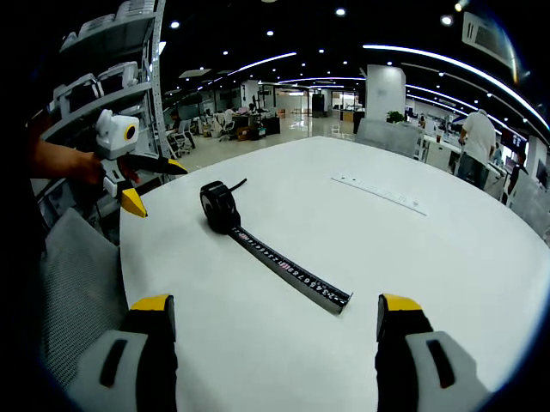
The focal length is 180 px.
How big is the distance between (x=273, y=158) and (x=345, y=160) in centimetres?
28.6

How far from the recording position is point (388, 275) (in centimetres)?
22.9

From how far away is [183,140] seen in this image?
12.559ft

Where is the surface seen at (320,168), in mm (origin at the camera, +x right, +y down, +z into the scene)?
(142, -150, 596)

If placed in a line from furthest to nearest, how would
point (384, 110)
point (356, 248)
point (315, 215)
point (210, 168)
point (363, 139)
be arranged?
point (384, 110) → point (363, 139) → point (210, 168) → point (315, 215) → point (356, 248)

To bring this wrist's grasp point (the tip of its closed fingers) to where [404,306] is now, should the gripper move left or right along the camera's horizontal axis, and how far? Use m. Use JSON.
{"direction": "right", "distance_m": 0.070}

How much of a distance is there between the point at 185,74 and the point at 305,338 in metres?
6.257

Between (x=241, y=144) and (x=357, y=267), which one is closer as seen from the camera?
(x=357, y=267)

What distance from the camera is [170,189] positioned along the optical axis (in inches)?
20.58

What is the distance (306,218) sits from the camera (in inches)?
14.25

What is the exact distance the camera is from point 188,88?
482.8cm

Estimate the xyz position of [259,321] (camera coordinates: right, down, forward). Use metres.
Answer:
(-0.023, 0.131, 0.191)

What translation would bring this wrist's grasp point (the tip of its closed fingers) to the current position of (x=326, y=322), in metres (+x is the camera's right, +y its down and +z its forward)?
(0.054, 0.070, 0.059)

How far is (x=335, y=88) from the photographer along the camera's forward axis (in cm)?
530.3

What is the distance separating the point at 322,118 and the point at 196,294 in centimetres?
643.7

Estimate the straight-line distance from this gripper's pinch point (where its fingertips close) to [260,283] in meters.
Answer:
0.123

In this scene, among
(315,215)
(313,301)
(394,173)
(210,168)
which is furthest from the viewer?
(210,168)

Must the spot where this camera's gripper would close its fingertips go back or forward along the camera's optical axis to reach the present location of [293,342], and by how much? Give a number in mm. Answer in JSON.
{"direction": "forward", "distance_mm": 40}

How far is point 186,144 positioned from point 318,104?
442.4 cm

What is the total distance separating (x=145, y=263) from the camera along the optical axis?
0.864 ft

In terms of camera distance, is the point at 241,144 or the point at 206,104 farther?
the point at 206,104

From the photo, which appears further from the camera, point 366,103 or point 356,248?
point 366,103

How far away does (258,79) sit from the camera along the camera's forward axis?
5257 millimetres

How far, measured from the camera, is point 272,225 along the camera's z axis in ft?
1.141

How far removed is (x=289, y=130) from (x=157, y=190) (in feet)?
16.801

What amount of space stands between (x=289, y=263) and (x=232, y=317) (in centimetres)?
10.9

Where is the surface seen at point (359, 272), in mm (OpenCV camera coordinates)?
(122, 90, 243)
